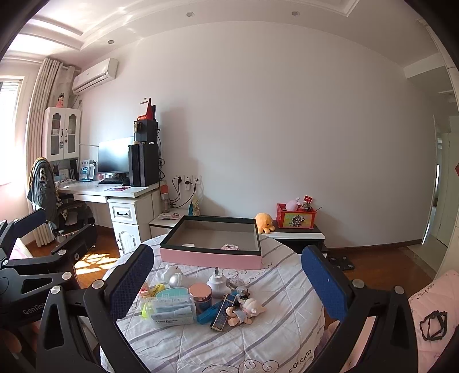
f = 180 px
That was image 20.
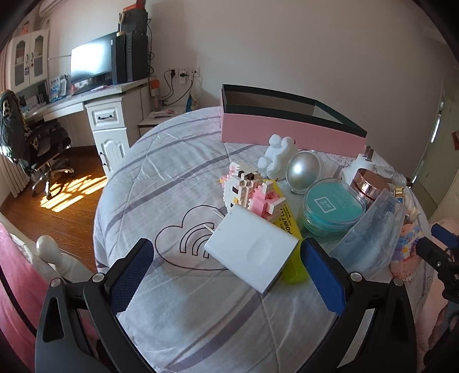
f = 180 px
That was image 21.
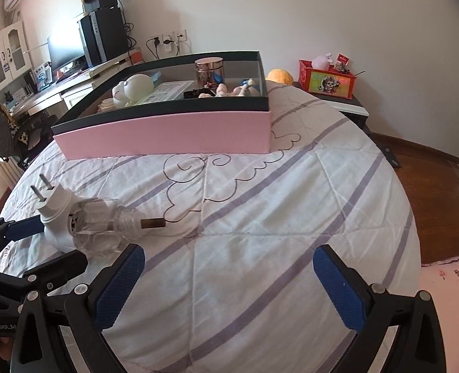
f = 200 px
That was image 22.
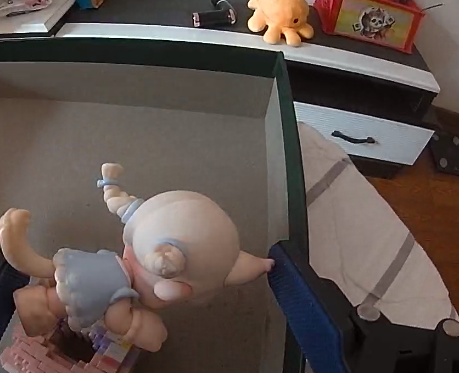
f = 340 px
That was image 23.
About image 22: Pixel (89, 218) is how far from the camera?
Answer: 0.12 m.
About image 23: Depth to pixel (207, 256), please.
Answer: It's about 0.10 m away.
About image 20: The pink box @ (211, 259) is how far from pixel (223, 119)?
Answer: The distance is about 1.40 m.
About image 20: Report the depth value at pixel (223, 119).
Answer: Around 1.53 m.
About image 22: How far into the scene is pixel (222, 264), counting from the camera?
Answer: The depth is 0.12 m.
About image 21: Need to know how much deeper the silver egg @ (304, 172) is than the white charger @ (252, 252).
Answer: Around 0.07 m, I think.
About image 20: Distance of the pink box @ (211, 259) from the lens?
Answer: Somewhere near 0.46 m.
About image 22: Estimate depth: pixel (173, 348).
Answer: Its depth is about 0.09 m.
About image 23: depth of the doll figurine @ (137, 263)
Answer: Depth: 0.10 m.
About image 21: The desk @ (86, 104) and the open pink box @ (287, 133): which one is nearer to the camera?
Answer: The closer one is the open pink box.
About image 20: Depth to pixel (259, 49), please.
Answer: The depth is 1.32 m.
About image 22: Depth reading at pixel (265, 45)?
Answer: It's 1.04 m away.
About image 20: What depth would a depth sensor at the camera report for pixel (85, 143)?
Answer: About 1.76 m from the camera.
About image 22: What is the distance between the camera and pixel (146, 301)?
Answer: About 0.11 m from the camera.
